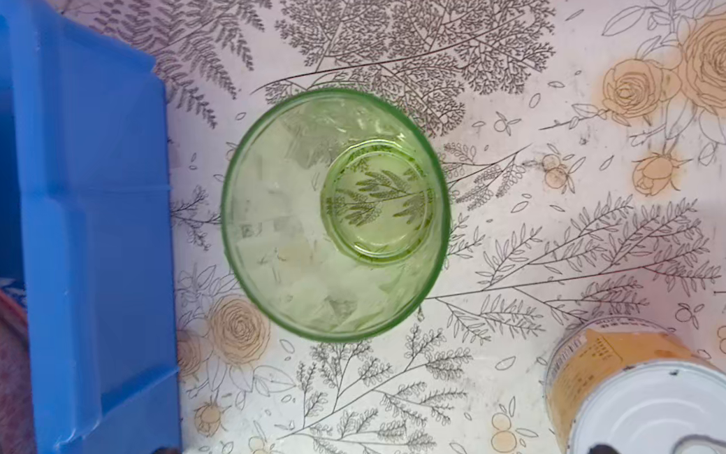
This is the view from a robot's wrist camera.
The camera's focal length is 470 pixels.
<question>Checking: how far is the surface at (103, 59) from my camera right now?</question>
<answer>The surface at (103, 59) sits about 22.1 centimeters away.</answer>
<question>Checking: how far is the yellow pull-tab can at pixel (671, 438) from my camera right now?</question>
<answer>The yellow pull-tab can at pixel (671, 438) sits about 17.4 centimeters away.</answer>
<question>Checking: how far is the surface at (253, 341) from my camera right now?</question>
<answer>The surface at (253, 341) sits about 27.9 centimeters away.</answer>
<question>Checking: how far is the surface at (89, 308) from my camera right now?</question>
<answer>The surface at (89, 308) sits about 19.2 centimeters away.</answer>
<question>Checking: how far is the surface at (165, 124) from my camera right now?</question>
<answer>The surface at (165, 124) sits about 27.6 centimeters away.</answer>
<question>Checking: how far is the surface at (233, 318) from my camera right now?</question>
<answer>The surface at (233, 318) sits about 28.1 centimeters away.</answer>
